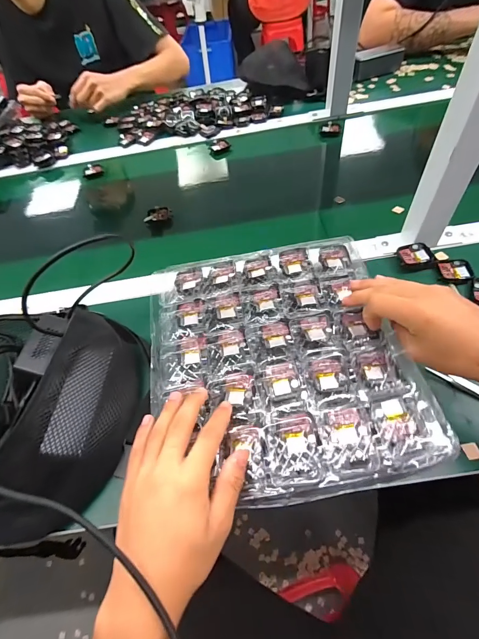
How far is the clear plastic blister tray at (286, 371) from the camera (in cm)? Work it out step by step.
Endpoints: (150, 408), (441, 408)
Physical size ≈ 32.1 cm
Size in the image = 441 - 150 = 291 px
Focal length ≈ 320 px
Depth = focal length * physical size / size in the image = 320 * 32.1 / 291 = 35.3 cm
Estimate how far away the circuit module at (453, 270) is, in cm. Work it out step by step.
Endpoints: (437, 271), (473, 271)
Physical size ≈ 5.1 cm
Size in the image = 473 - 437 = 36 px
Depth = focal length * physical size / size in the image = 320 * 5.1 / 36 = 45.3 cm
